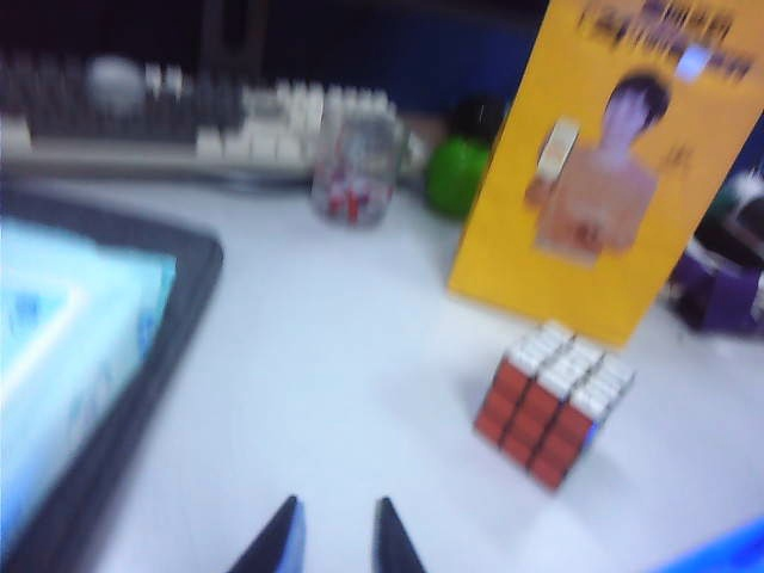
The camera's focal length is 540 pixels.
Relative to the gripper, the cube at (552, 405) is on the right.
From the fingertips, the distance to the bag at (609, 179) comes to 34.1 centimetres.
